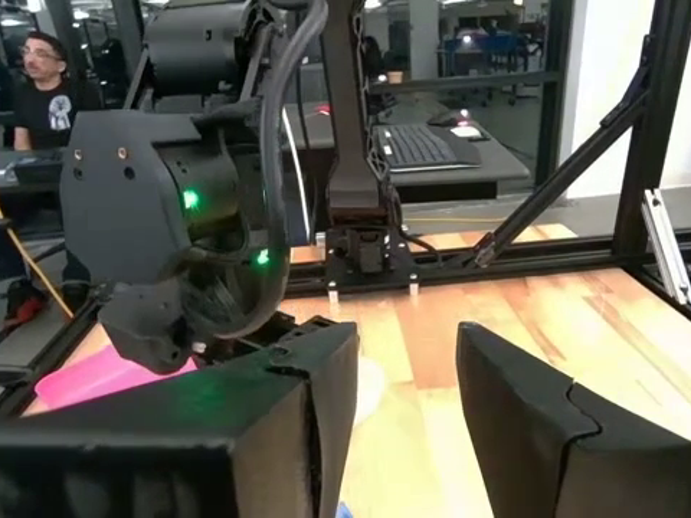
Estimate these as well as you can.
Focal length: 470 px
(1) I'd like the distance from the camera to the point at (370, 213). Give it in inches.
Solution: 22.6 in
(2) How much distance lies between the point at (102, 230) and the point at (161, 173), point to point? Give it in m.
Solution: 0.045 m
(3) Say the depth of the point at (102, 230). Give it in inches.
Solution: 8.9 in
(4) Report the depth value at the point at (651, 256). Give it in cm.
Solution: 62.0 cm
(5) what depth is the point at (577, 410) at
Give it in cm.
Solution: 6.3 cm
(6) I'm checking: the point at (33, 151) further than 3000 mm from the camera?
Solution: No
